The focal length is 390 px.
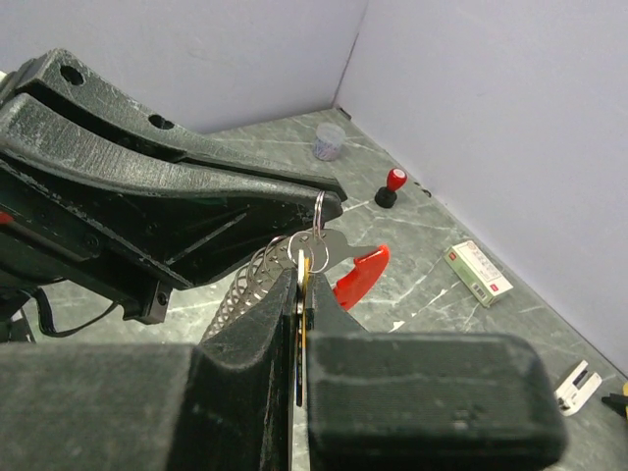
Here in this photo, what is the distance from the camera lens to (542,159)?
2.108 feet

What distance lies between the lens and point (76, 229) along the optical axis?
140mm

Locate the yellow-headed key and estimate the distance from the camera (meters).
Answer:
(306, 264), 0.153 meters

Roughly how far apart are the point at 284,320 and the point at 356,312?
499 mm

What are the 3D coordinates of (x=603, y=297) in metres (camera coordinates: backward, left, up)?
(-0.642, -0.475, -0.110)

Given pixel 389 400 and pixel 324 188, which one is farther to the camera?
pixel 324 188

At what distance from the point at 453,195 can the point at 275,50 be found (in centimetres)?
45.8

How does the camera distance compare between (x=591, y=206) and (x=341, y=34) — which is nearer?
(x=591, y=206)

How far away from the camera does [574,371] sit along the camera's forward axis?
0.59 m

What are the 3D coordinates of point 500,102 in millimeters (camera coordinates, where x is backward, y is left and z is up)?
(-661, -310, 225)

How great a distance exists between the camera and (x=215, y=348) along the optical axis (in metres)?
0.07

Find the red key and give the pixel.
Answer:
(358,276)

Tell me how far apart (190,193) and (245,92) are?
0.68 m

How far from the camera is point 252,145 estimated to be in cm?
76.2

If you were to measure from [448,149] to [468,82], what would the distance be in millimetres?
130

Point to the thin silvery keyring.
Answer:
[319, 209]

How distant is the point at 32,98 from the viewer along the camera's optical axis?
125 millimetres

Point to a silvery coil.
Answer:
[241,287]

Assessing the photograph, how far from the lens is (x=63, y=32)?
0.50 metres

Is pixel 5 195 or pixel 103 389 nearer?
pixel 103 389

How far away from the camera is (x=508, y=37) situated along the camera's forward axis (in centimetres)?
61.6
